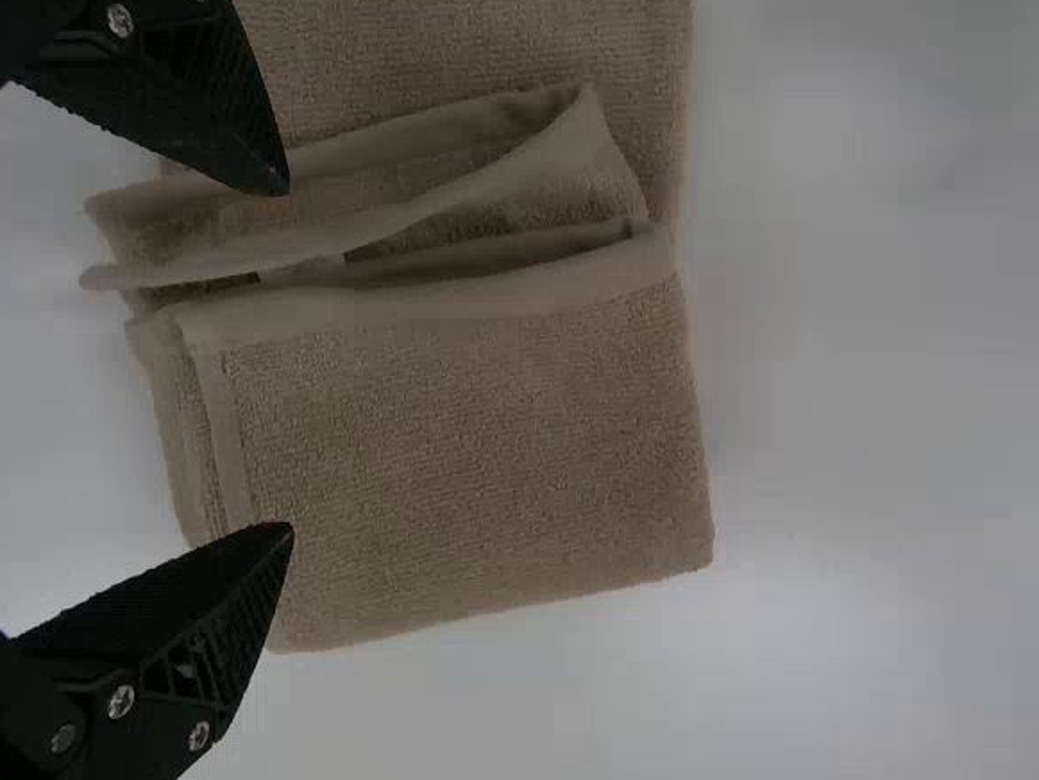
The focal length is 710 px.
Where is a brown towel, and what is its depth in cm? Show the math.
Pixel: (417, 360)
Opposite edges: (159, 425), (682, 314)
Size in pixels = √((682 - 159)² + (425 - 314)²) = 535 px
True size ≈ 18.1 cm
Depth = focal length × true size / size in pixels = 710 × 18.1 / 535 = 24.0 cm
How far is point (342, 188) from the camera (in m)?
0.230
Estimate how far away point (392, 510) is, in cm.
24.3
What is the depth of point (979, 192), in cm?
28.9
